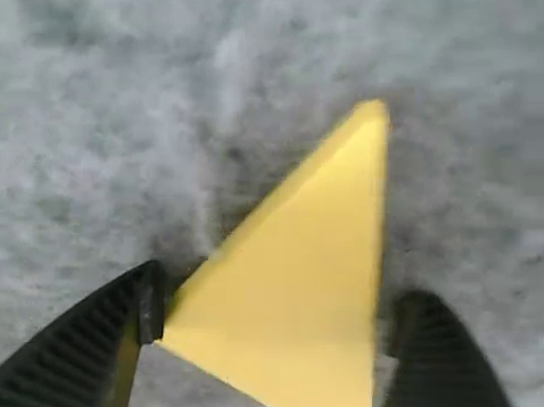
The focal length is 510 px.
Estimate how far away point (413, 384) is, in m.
0.088
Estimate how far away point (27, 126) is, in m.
0.106
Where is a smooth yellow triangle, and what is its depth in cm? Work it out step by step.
Pixel: (274, 315)
Endpoints: (199, 269), (378, 279)
Size in pixels = √((378 − 199)² + (279 − 269)²) = 179 px
Physical size ≈ 3.8 cm
Distance from the camera = focal length × physical size / size in pixels = 510 × 3.8 / 179 = 10.8 cm
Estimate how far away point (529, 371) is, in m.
0.122
